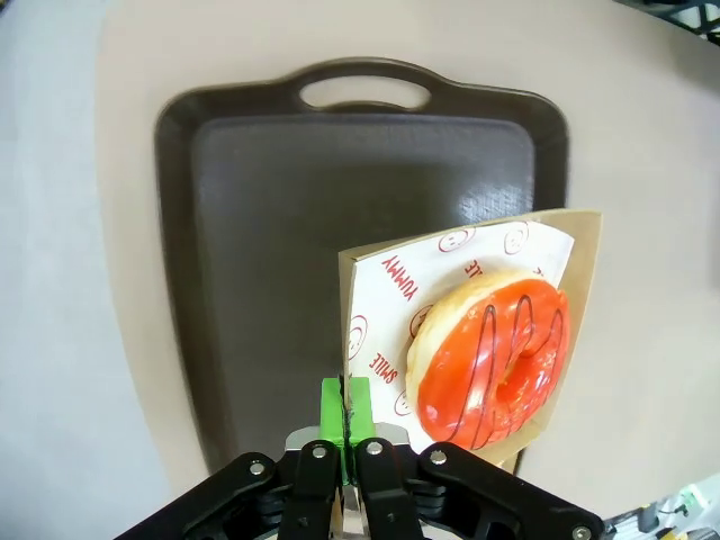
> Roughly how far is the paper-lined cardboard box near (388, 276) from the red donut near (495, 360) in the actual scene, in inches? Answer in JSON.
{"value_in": 2.2}
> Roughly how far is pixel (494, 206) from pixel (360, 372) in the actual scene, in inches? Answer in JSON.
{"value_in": 7.5}
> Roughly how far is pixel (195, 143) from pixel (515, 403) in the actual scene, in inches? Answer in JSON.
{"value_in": 10.3}
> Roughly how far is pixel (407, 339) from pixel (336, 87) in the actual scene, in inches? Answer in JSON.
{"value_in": 7.5}
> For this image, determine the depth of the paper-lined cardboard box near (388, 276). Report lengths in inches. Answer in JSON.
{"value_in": 5.5}
